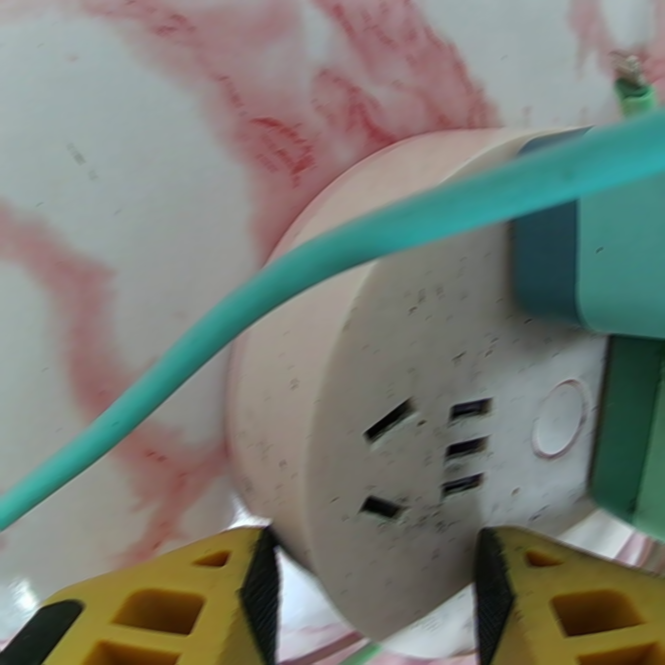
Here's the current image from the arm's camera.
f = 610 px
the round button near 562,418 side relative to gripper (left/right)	right
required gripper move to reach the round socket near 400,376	right: 0.9 centimeters, up: 3.2 centimeters, forward: 0.2 centimeters
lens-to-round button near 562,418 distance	9.6 centimeters
